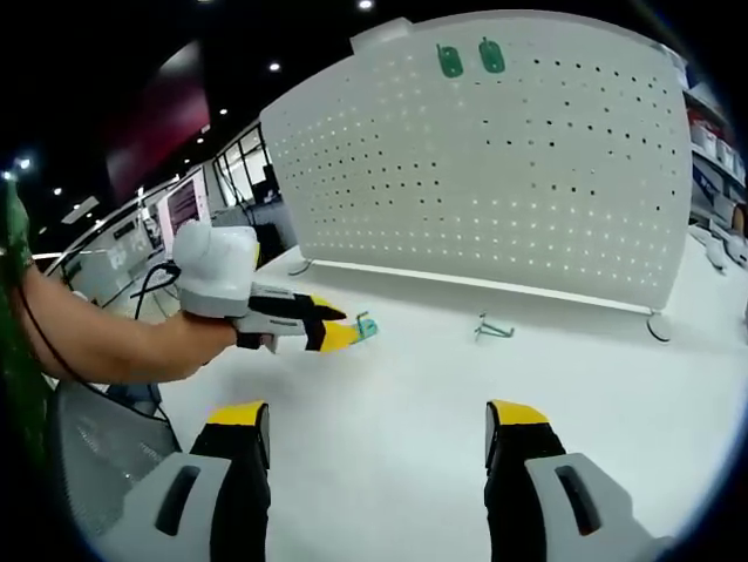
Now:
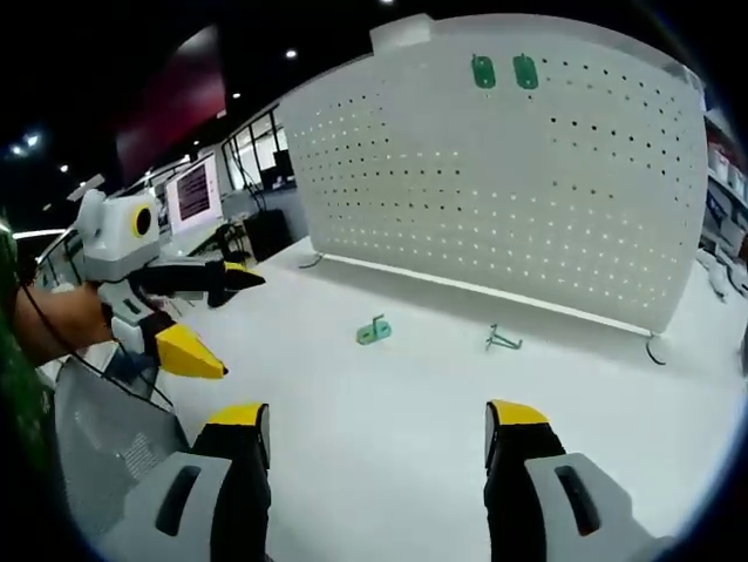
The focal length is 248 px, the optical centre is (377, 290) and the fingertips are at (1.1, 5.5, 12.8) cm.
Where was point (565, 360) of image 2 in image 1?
[562, 345]
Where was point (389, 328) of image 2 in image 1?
[375, 326]
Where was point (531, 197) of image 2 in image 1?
[511, 182]
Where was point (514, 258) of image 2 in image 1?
[499, 246]
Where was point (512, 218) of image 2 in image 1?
[494, 205]
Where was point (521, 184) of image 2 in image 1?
[498, 170]
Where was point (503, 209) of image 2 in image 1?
[484, 196]
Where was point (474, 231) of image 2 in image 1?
[456, 222]
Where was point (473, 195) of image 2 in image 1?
[451, 185]
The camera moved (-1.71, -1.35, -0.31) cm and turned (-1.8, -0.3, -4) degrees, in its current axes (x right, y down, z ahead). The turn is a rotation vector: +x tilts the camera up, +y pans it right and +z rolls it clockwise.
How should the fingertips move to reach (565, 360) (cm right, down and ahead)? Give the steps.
Match in image 1: (562, 345)
Lens distortion: too large to triangulate
Depth by eye ≈ 22.2 cm
Right of the camera ≈ 22.2 cm
Down from the camera ≈ 8.3 cm
From the fingertips = (right, down, depth) − fingertips = (22.2, 8.3, 22.2) − (1.1, 5.5, 12.8) = (21.1, 2.8, 9.4) cm
Between the fingers? no
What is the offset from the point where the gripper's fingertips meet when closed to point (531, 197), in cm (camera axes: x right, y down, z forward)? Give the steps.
Match in image 1: (511, 182)
Lens distortion: noticeable, but triangulation still works here
With the camera's turn undone = (511, 182) rotated by (1.8, 0.3, 4) degrees = (522, 182)
Disparity in y = 182 − 197 = -15 px
Pixels from centre = 182 − 290 = -108 px
Depth = (focal length × move down − pixels from centre × move ahead) / disparity = (248 × (-1.35) − (-108) × (-0.31)) / (-15) = (-334.8 − 33.48) / (-15) = -368.28 / (-15) = 24.6 cm
Right of the camera ≈ 18.9 cm
Down from the camera ≈ -11.3 cm
From the fingertips = (right, down, depth) − fingertips = (18.9, -11.3, 24.6) − (1.1, 5.5, 12.8) = (17.8, -16.8, 11.8) cm
Between the fingers? no
